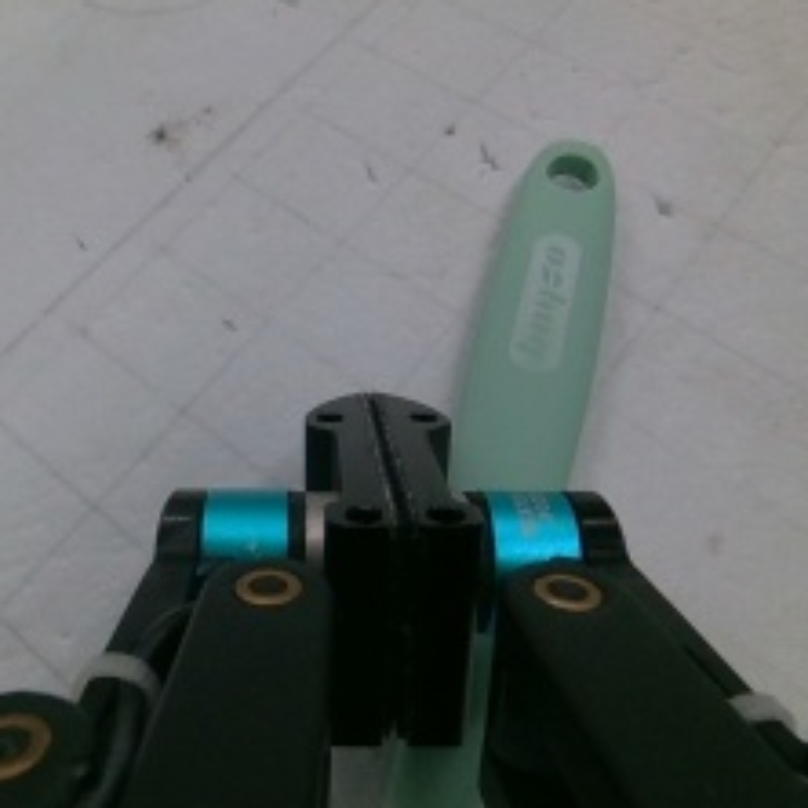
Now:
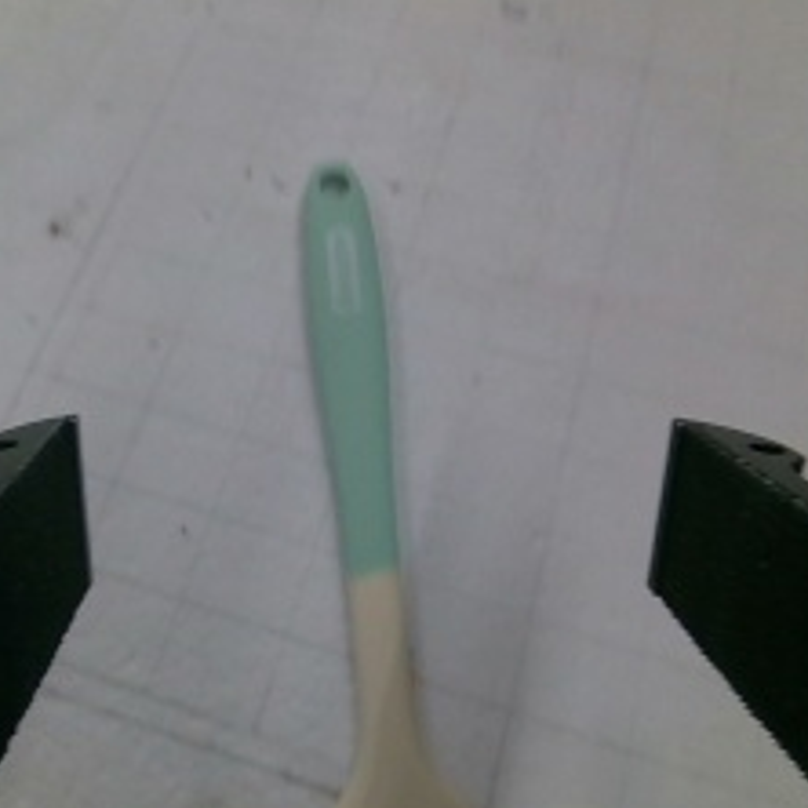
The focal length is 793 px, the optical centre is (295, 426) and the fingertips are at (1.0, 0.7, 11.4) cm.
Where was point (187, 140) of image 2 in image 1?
[380, 69]
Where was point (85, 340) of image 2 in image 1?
[138, 291]
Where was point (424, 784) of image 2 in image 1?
out of view
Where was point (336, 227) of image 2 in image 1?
[556, 235]
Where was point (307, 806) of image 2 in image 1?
out of view
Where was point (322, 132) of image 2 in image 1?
[575, 104]
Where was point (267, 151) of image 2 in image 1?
[487, 109]
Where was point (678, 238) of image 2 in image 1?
out of view
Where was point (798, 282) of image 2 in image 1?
out of view
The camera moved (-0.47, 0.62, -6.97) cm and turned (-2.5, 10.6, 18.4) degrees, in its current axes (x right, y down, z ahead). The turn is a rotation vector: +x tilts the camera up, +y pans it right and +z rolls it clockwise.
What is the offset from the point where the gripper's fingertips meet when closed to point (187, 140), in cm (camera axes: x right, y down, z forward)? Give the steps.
In image 1: (380, 69)
Lens distortion: small
Without the rotation = (380, 69) rotated by (2.5, -10.6, -18.4) degrees = (109, 38)
Parallax in y = 38 - 140 = -102 px
Pixels from centre = 38 - 426 = -388 px
Depth = (focal length * move down - pixels from centre * move ahead) / parallax = (793 * 0.62 - (-388) * (-6.97)) / (-102) = (491.66 - 2704.36) / (-102) = -2212.7 / (-102) = 21.7 cm
Right of the camera = (x - centre x) * depth / focal length = (187 - 295) * 21.7 / 793 = -3.0 cm
Down from the camera = (y - centre y) * depth / focal length = (140 - 426) * 21.7 / 793 = -7.8 cm
From the fingertips = (right, down, depth) - fingertips = (-3.0, -7.8, 21.7) - (1.0, 0.7, 11.4) = (-4.0, -8.5, 10.3) cm
Is that point where the fingertips would close? no
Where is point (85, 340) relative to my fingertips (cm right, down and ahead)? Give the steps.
In image 1: (138, 291)
Lens distortion: small
Without the rotation = (138, 291) rotated by (2.5, -10.6, -18.4) degrees = (-65, 331)
Parallax in x = -65 - 85 = -150 px
Pixels from centre = -65 - 295 = -360 px
Depth = (focal length * move right - pixels from centre * move ahead) / parallax = (793 * (-0.47) - (-360) * (-6.97)) / (-150) = (-372.71 - 2509.2) / (-150) = -2881.91 / (-150) = 19.2 cm
Right of the camera = (x - centre x) * depth / focal length = (85 - 295) * 19.2 / 793 = -5.1 cm
Down from the camera = (y - centre y) * depth / focal length = (340 - 426) * 19.2 / 793 = -2.1 cm
From the fingertips = (right, down, depth) - fingertips = (-5.1, -2.1, 19.2) - (1.0, 0.7, 11.4) = (-6.1, -2.8, 7.8) cm
Is that point where the fingertips would close? no
